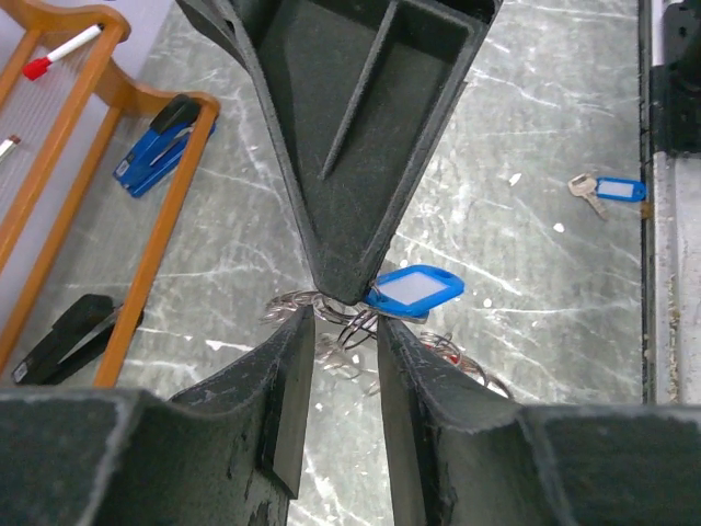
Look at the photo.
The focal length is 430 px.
Prompt: If I flick the blue-tagged key near (x=629, y=191) sideways toward whichever left-or-right border of the image is farthest, does it go right or left?
Response: left

Prompt: Suppose I rotate this shot 90° counterclockwise to make it portrait. Will the blue tag near (x=410, y=290) sit lower or higher in the frame than the blue-tagged key near (x=629, y=191)?
Response: lower

Prompt: If a gradient fades the image to black at its top edge, which of the blue-tagged key near (x=629, y=191) or the blue tag near (x=410, y=290) would be dimmed more?
Response: the blue-tagged key

